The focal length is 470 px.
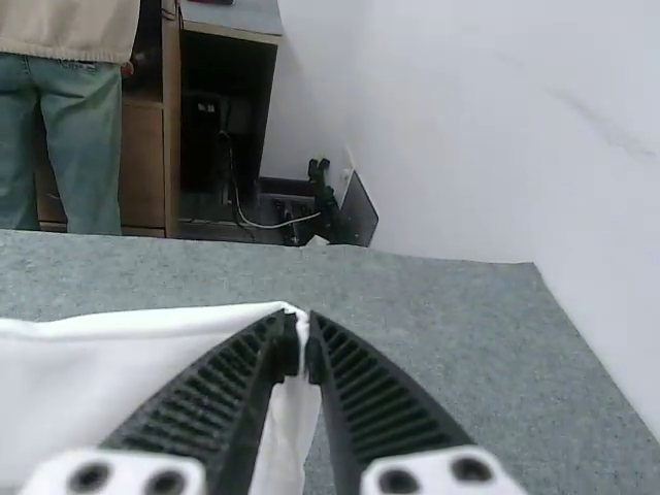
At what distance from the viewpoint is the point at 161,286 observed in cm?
53.0

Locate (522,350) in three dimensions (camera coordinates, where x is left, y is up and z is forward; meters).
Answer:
(-0.230, -0.127, 0.546)

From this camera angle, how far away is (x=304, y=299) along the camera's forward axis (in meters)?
0.551

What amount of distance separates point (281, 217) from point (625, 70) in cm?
140.9

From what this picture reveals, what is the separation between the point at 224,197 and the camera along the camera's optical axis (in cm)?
192.9

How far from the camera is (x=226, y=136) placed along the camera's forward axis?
186.3 centimetres

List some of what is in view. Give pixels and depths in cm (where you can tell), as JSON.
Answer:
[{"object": "cabinet", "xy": [222, 114], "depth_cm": 180.5}, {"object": "white shirt", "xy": [114, 383]}]

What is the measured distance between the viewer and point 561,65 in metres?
0.653

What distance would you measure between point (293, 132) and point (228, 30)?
53.9 centimetres

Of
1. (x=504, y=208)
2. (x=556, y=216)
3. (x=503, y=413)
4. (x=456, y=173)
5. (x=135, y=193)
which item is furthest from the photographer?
(x=135, y=193)

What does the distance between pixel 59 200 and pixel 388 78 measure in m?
0.981

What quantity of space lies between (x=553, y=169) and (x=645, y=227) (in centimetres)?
17.0

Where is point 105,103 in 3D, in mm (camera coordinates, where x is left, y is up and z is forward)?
(506, 318, 1090)

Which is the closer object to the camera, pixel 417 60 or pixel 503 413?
pixel 503 413

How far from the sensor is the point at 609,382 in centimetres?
53.2

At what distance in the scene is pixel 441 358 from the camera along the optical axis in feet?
1.699

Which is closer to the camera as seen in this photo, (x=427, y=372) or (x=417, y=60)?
(x=427, y=372)

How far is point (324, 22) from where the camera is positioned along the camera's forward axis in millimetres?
1626
